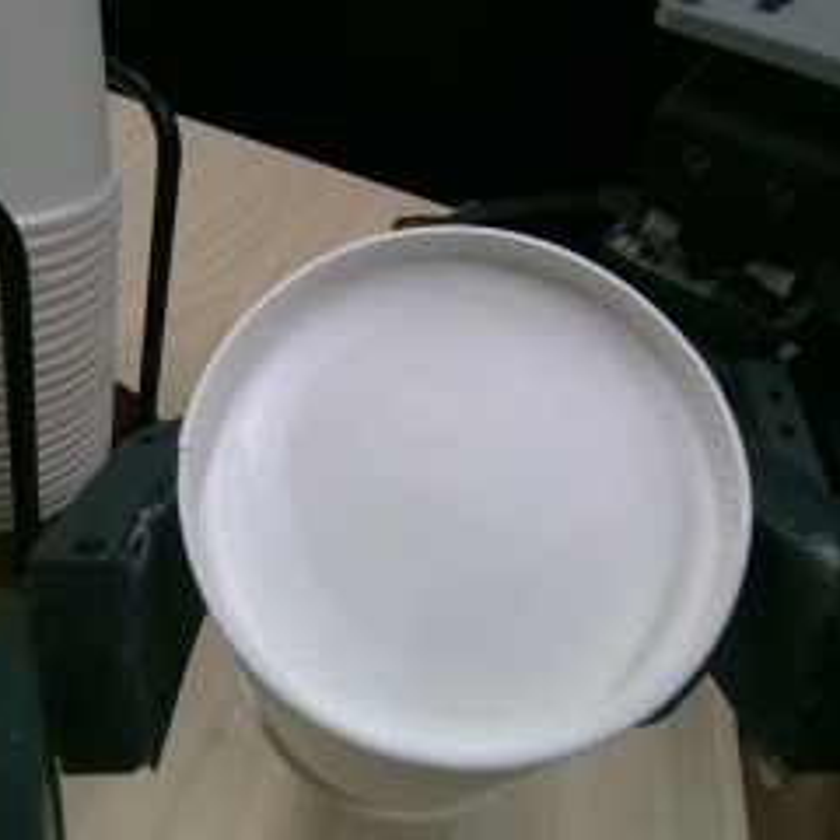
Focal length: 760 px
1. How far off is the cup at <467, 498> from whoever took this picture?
About 7.7 cm
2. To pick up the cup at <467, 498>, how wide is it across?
About 5.5 cm
